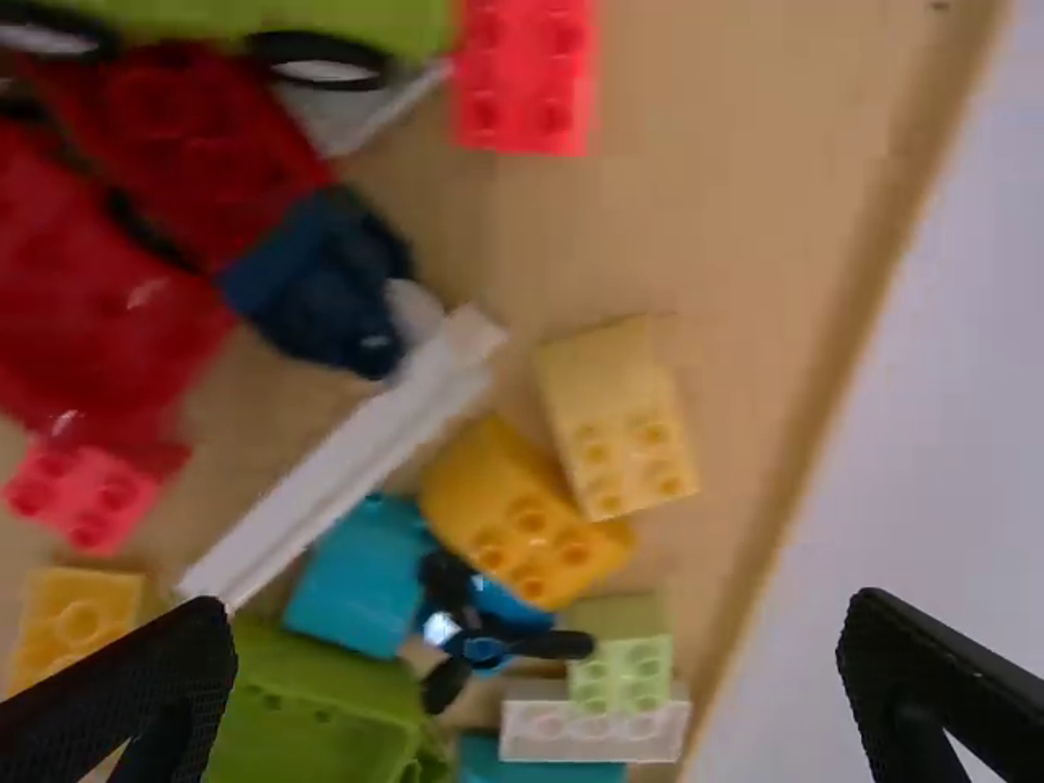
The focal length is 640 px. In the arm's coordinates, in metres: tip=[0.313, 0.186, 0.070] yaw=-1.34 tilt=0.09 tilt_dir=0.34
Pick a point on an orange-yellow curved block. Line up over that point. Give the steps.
Orange-yellow curved block: at (521, 513)
Where the gripper would land: (540, 422)
Gap right in the image ~ -0.005 m
Gap up in the image ~ -0.026 m
Image right, in the arm's axes = (cos(yaw), sin(yaw)) = (cos(-1.34), sin(-1.34)) = (0.229, -0.973)
Image up, in the arm's axes = (-sin(yaw), cos(yaw)) = (0.973, 0.229)
Move = gap right * image right + gap up * image up = -0.005 * (0.229, -0.973) + (-0.026) * (0.973, 0.229) = (-0.026, -0.001) m
Goal = tip + move = (0.313, 0.186) + (-0.026, -0.001) = (0.287, 0.185) m
Length of the move = sqrt((-0.026)**2 + (-0.001)**2) = 0.026 m
Already lined up (within 0.02 m)? 0.026 >= 0.02, so no
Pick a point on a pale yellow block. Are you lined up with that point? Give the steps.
Pale yellow block: at (620, 416)
Where the gripper would land: (540, 422)
Gap right in the image ~ 0.021 m
Gap up in the image ~ 0.002 m
Image right, in the arm's axes = (cos(yaw), sin(yaw)) = (cos(-1.34), sin(-1.34)) = (0.229, -0.973)
Image up, in the arm's axes = (-sin(yaw), cos(yaw)) = (0.973, 0.229)
Move = gap right * image right + gap up * image up = 0.021 * (0.229, -0.973) + 0.002 * (0.973, 0.229) = (0.007, -0.020) m
Goal = tip + move = (0.313, 0.186) + (0.007, -0.020) = (0.320, 0.166) m
Length of the move = sqrt(0.007**2 + (-0.020)**2) = 0.021 m
Lined up (within 0.02 m)? 0.021 >= 0.02, so no
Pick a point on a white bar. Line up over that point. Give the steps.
White bar: at (341, 459)
Where the gripper would land: (540, 422)
Gap right in the image ~ -0.045 m
Gap up in the image ~ 0.001 m
Image right, in the arm's axes = (cos(yaw), sin(yaw)) = (cos(-1.34), sin(-1.34)) = (0.229, -0.973)
Image up, in the arm's axes = (-sin(yaw), cos(yaw)) = (0.973, 0.229)
Move = gap right * image right + gap up * image up = -0.045 * (0.229, -0.973) + 0.001 * (0.973, 0.229) = (-0.009, 0.044) m
Goal = tip + move = (0.313, 0.186) + (-0.009, 0.044) = (0.304, 0.230) m
Length of the move = sqrt((-0.009)**2 + 0.044**2) = 0.045 m
Already lined up (within 0.02 m)? 0.045 >= 0.02, so no
